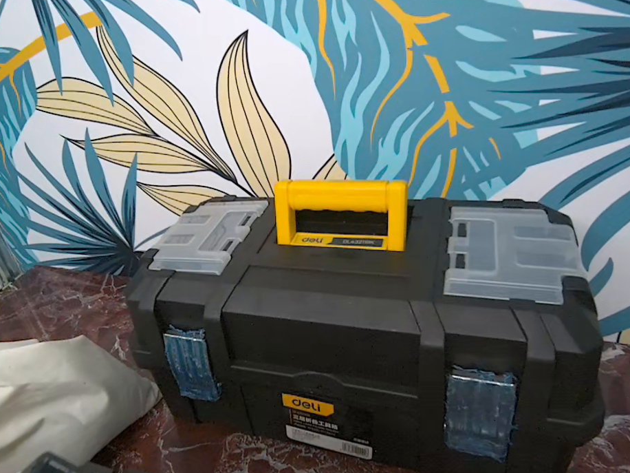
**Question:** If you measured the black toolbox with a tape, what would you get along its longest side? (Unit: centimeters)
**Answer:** ~38.6 centimetres

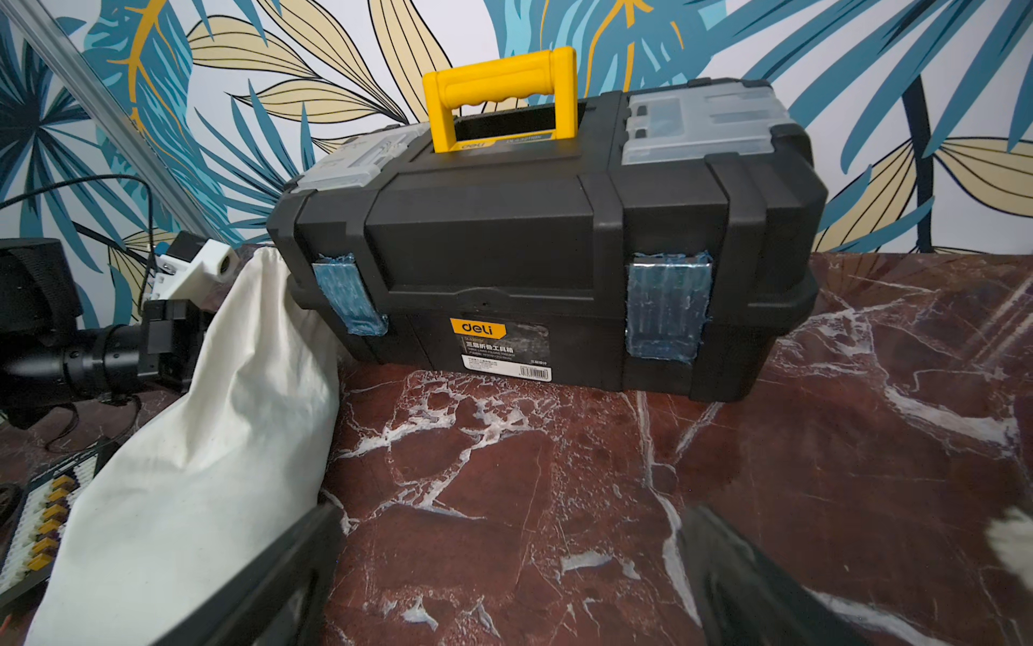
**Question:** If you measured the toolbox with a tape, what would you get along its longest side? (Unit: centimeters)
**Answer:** ~38.8 centimetres

